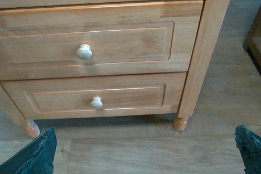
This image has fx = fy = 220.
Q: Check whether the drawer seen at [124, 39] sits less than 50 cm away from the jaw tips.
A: yes
